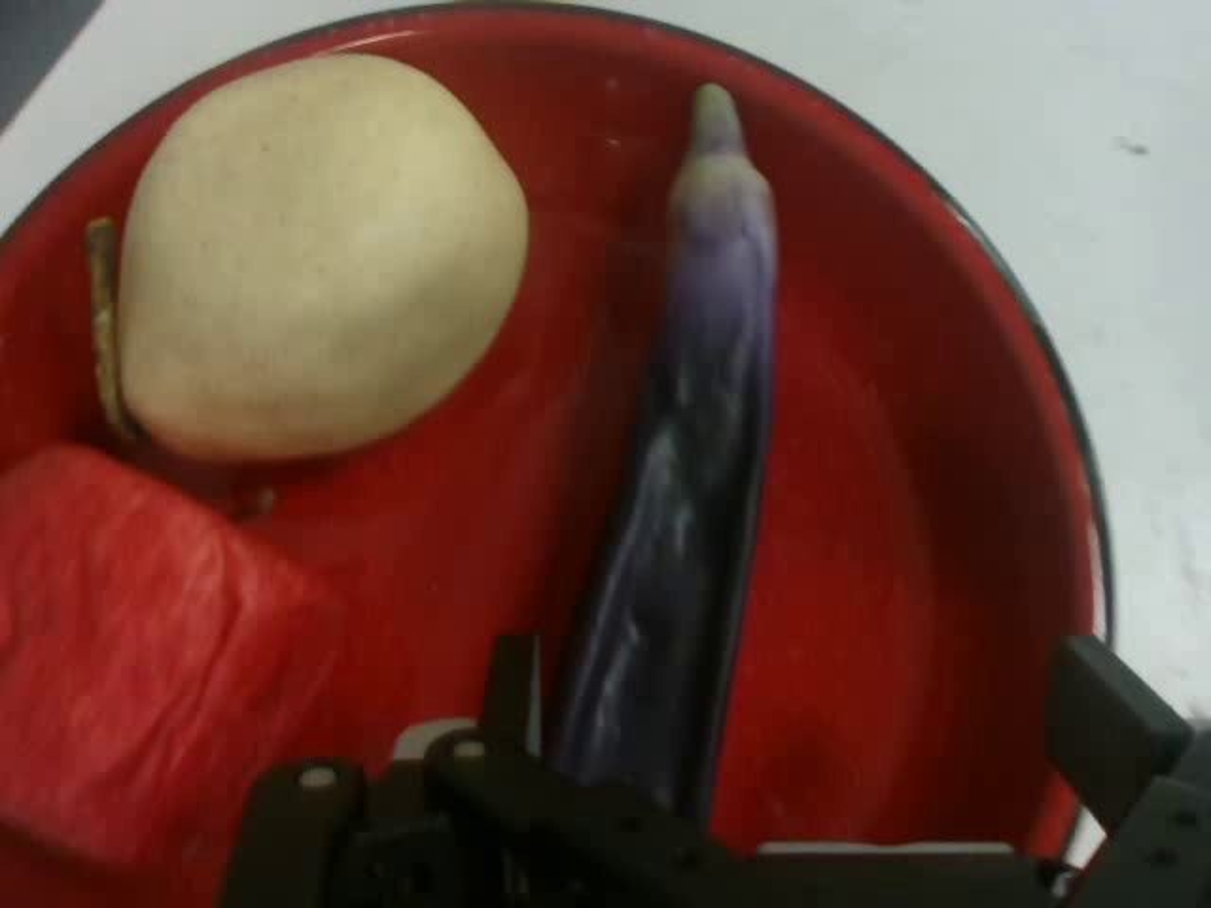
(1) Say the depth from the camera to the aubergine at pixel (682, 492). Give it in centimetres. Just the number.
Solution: 23.6
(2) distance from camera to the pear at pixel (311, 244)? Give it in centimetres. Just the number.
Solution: 21.0
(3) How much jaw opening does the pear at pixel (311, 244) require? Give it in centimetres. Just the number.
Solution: 8.6
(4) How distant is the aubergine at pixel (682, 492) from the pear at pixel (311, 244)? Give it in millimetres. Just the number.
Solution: 87
